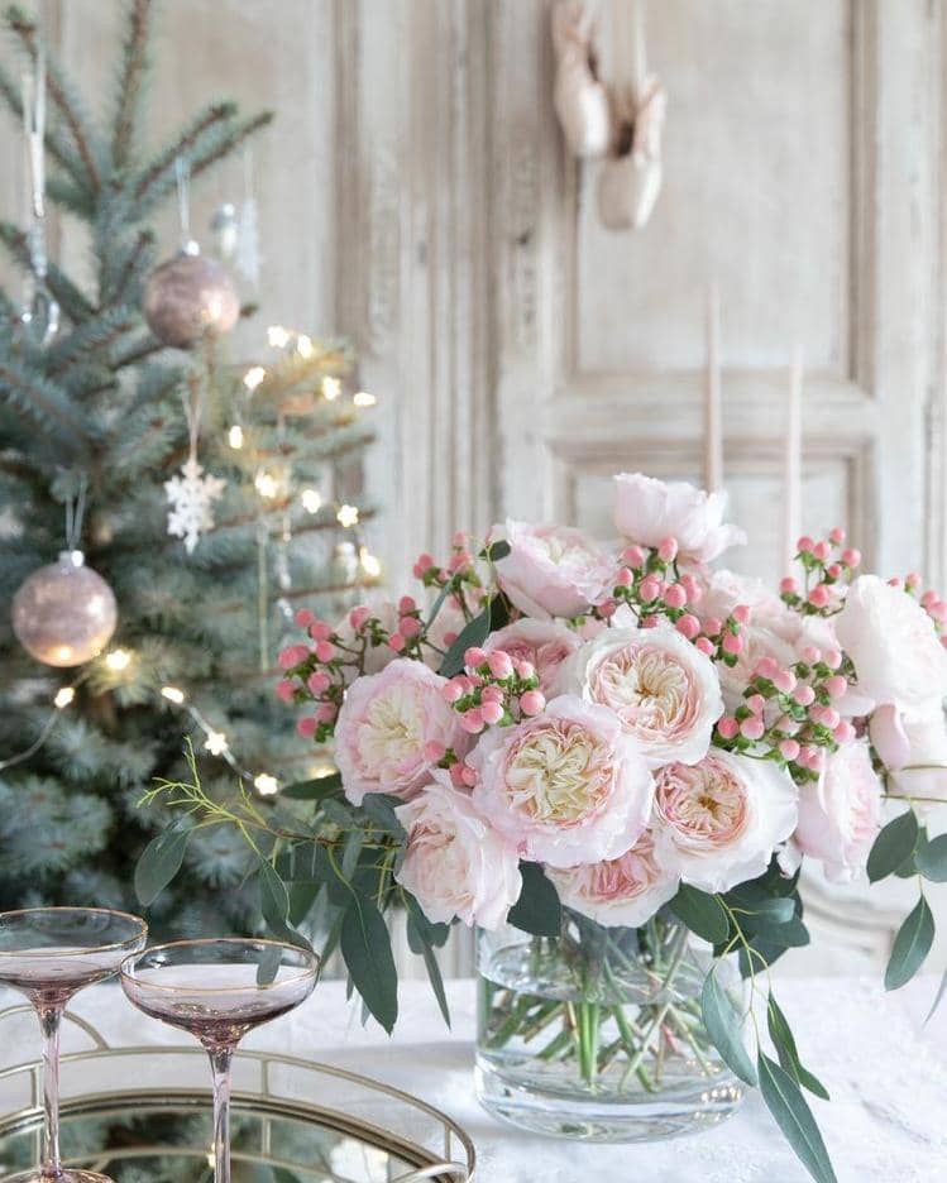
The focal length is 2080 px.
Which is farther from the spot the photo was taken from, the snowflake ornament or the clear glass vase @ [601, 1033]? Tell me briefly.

Farther: the snowflake ornament

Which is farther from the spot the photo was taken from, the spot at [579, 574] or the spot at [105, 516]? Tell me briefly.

Farther: the spot at [105, 516]

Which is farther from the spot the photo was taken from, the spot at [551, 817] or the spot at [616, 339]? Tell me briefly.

Farther: the spot at [616, 339]

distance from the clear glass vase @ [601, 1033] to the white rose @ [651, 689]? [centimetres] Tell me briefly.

Close to 19.5 centimetres.

